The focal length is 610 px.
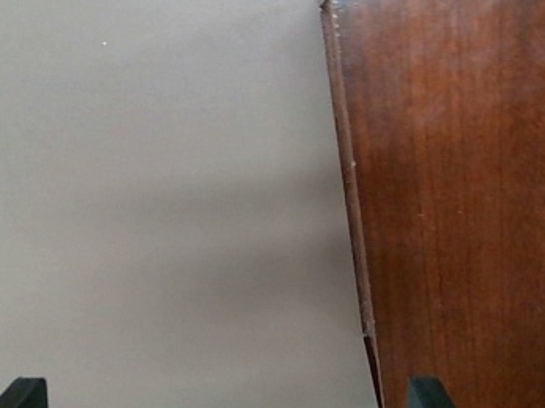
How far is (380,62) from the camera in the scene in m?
0.356

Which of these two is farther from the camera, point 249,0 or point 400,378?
point 249,0

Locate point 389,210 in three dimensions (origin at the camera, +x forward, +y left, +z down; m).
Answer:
(0.380, -0.073, 0.003)

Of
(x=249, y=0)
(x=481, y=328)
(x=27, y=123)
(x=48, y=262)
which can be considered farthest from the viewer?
(x=48, y=262)

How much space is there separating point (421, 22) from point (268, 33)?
232 millimetres

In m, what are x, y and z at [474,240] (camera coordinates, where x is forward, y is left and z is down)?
(0.383, -0.126, 0.022)

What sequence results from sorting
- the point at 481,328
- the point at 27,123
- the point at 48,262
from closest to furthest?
the point at 481,328 < the point at 27,123 < the point at 48,262

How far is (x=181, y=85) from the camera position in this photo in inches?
22.51

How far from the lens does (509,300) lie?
0.394 meters

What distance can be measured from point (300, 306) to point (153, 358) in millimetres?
165

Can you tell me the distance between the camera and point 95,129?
0.585 metres

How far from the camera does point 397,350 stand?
406mm

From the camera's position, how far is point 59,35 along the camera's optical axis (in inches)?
22.13

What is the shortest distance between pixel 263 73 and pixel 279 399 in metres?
0.340

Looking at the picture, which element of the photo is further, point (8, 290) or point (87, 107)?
point (8, 290)

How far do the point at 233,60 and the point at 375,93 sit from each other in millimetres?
235

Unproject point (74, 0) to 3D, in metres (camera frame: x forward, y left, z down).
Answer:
(0.553, 0.183, -0.189)

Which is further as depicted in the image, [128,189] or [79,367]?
[79,367]

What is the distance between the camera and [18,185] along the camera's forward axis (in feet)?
1.976

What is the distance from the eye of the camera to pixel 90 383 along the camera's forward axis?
2.160 ft

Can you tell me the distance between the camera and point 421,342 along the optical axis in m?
0.404

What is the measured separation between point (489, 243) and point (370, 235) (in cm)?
7.4

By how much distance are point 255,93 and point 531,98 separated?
0.275 m
